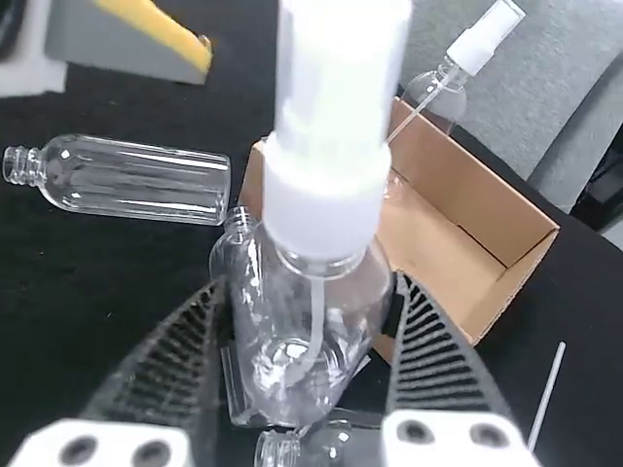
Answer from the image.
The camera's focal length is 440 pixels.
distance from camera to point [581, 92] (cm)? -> 42.6 centimeters
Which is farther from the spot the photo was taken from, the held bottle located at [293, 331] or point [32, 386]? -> point [32, 386]
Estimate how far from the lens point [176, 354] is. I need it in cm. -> 9.9 centimeters
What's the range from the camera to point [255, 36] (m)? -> 0.442 meters
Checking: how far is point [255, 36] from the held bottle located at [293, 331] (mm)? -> 396 millimeters
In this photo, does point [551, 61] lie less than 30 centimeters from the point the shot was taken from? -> no
